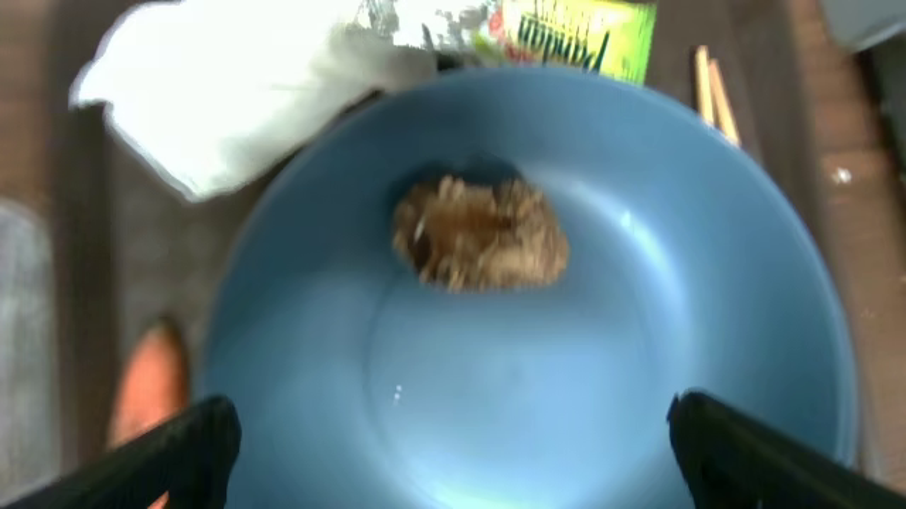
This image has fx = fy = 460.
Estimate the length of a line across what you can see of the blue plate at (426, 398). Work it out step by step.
Physical span ≈ 19.0 cm
Opposite edges: (221, 289), (833, 289)
Apparent span = 833 − 221 = 612 px
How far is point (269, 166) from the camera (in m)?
0.178
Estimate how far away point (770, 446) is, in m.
0.069
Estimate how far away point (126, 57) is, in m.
0.157
